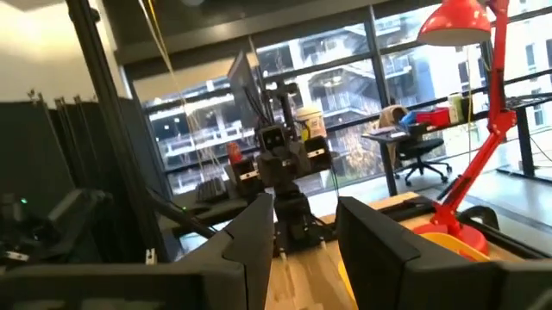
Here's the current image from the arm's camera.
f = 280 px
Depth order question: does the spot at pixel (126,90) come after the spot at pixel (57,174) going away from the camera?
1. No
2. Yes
2. Yes
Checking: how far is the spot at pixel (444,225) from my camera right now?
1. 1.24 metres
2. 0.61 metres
2. 0.61 metres
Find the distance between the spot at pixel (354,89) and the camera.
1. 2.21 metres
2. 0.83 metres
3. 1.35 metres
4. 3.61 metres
4. 3.61 metres
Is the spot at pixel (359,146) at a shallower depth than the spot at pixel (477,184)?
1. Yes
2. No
2. No
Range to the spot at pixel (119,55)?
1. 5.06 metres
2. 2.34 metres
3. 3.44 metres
3. 3.44 metres
